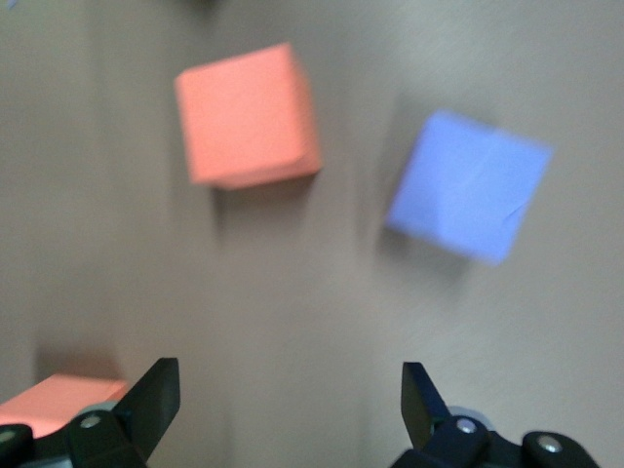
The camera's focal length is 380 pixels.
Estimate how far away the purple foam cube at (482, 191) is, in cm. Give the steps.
Physical size ≈ 6.0 cm
Edge pixels: (409, 162), (525, 209)
Apparent size = √((525 − 409)² + (209 − 162)²) = 125 px
Distance from the camera = focal length × physical size ÷ apparent size = 380 × 6.0 ÷ 125 = 18.2 cm
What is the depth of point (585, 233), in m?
0.23
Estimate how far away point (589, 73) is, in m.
0.23
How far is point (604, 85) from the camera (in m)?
0.23
